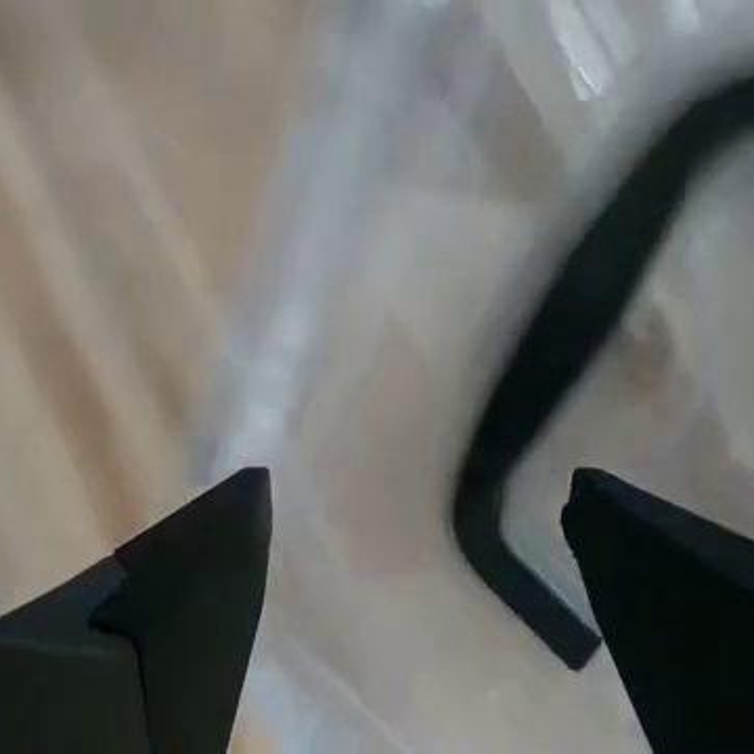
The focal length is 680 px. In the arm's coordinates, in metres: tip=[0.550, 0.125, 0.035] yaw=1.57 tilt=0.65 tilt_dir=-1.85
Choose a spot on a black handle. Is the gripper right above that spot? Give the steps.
Black handle: at (600, 334)
Where the gripper would land: (510, 448)
Offset right in the picture ~ 0.016 m
Offset up in the picture ~ 0.024 m
Picture right, in the arm's axes = (cos(yaw), sin(yaw)) = (cos(1.57), sin(1.57)) = (0.001, 1.000)
Picture up, in the arm's axes = (-sin(yaw), cos(yaw)) = (-1.000, 0.001)
Move = offset right * picture right + offset up * picture up = 0.016 * (0.001, 1.000) + 0.024 * (-1.000, 0.001) = (-0.024, 0.016) m
Target = tip + move = (0.550, 0.125) + (-0.024, 0.016) = (0.526, 0.141) m
Distance to move = sqrt((-0.024)**2 + 0.016**2) = 0.029 m
Lined up (within 0.02 m)? 0.029 >= 0.02, so no
